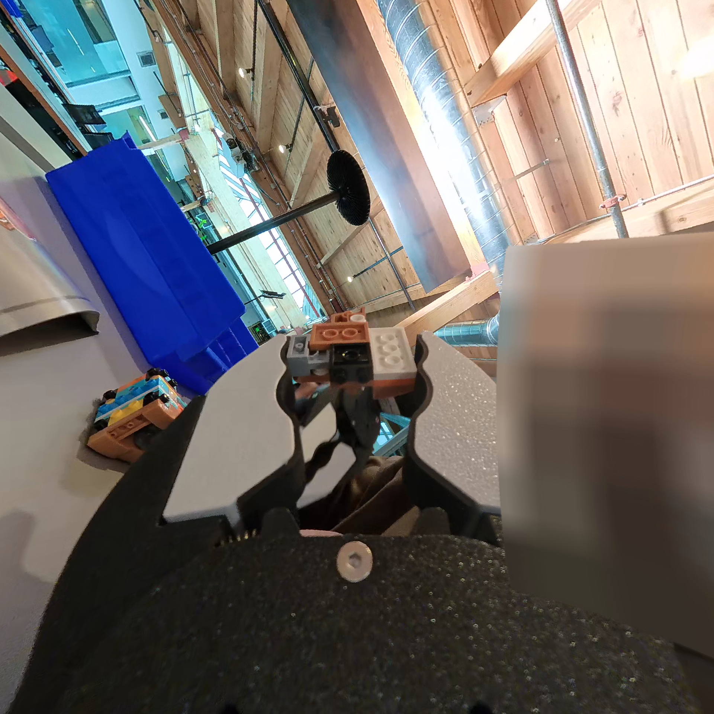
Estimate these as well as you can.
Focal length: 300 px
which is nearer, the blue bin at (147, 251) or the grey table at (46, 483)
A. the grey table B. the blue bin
A
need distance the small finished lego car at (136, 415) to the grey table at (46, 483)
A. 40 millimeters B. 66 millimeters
A
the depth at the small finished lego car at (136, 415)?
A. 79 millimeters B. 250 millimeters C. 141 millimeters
C
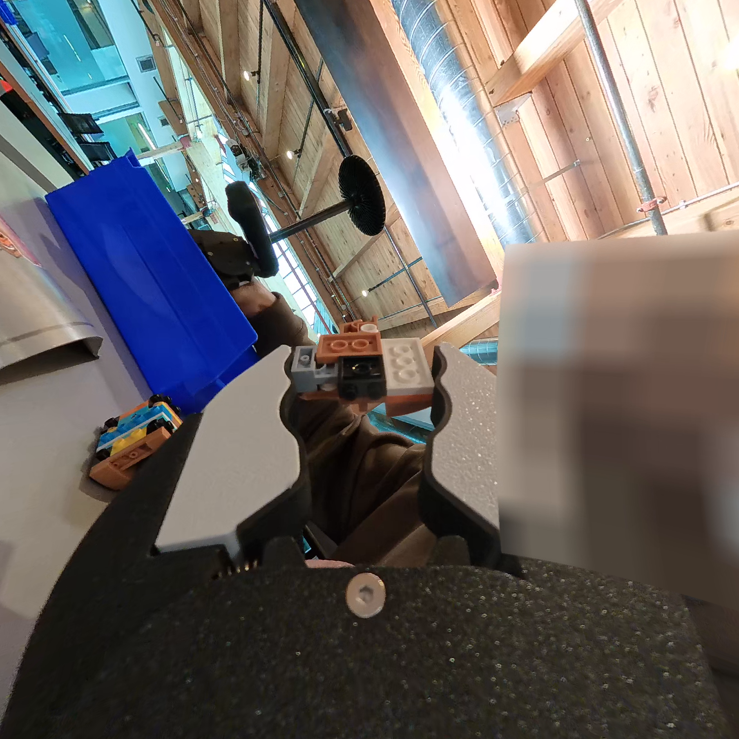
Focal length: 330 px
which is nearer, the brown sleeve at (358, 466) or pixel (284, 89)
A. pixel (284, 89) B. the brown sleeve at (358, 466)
B
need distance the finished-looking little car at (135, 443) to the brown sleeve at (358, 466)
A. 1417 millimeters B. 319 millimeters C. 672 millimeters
B
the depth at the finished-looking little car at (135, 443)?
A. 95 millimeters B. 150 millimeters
B
